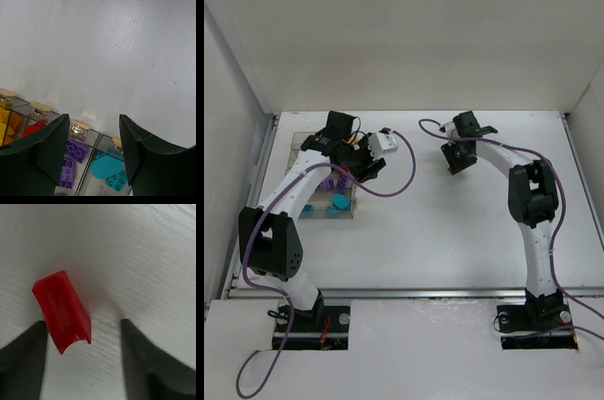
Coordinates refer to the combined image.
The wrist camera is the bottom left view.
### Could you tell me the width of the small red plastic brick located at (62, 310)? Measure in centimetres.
1.9 cm

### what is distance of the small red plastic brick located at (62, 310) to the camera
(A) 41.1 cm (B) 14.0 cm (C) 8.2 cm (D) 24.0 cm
B

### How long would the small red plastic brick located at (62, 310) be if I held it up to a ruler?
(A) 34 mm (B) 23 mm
A

